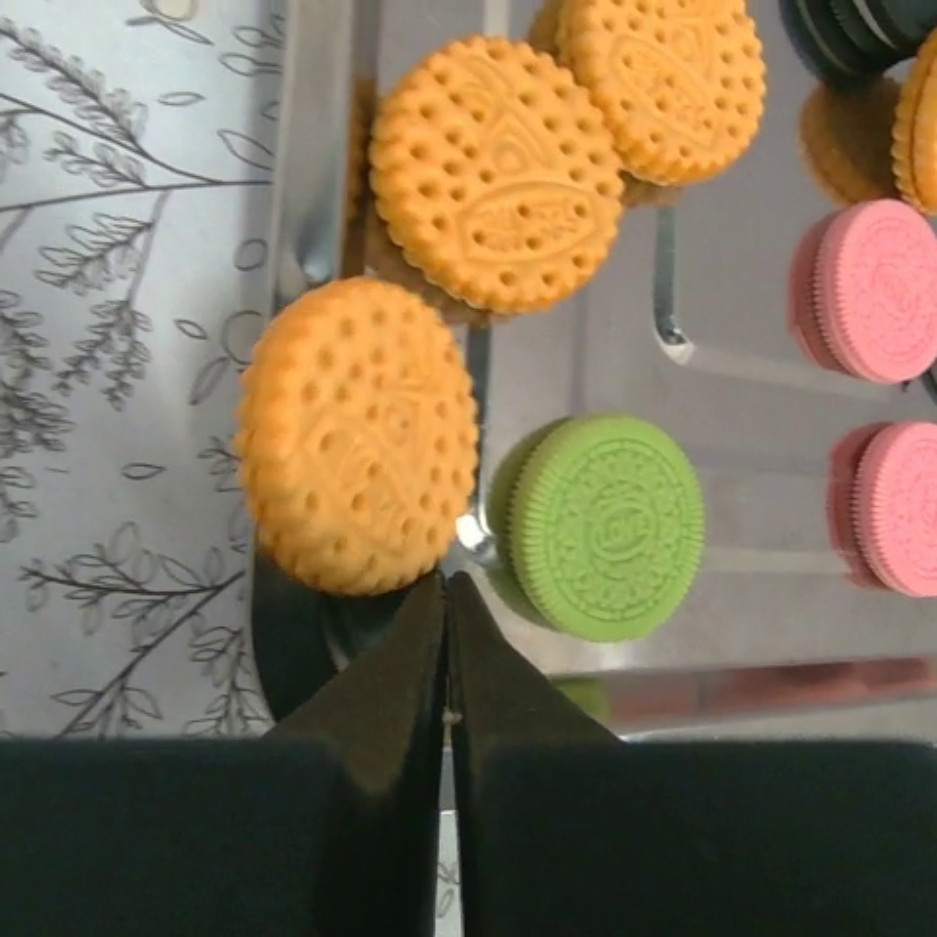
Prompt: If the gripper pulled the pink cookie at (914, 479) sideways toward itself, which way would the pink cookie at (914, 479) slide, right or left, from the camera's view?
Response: left

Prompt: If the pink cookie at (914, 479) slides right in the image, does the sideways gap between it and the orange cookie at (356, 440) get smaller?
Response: no

